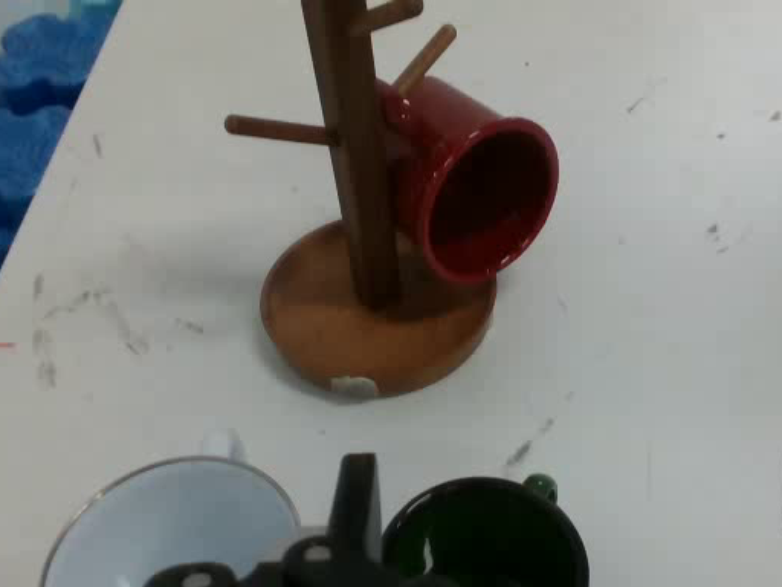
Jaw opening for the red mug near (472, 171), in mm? ~92 mm
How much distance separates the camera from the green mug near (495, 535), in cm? ~42.2 cm
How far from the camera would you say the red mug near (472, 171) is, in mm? ~556 mm
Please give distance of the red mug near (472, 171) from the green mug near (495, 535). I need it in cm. ~23.6 cm
